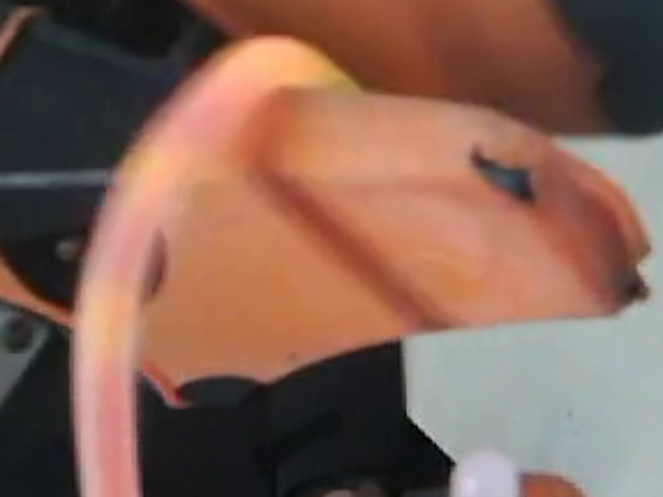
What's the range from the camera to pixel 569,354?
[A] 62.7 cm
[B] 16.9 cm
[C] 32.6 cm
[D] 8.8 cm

[A] 62.7 cm

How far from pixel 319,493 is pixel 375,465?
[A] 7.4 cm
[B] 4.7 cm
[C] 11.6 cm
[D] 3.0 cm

[B] 4.7 cm

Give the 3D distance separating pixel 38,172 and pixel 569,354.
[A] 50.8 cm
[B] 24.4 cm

[A] 50.8 cm

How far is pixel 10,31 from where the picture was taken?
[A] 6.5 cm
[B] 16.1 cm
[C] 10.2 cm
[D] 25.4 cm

[B] 16.1 cm

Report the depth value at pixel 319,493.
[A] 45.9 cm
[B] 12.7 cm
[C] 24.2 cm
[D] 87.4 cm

[D] 87.4 cm

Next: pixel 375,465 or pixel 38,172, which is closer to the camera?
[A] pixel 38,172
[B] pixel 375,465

[A] pixel 38,172

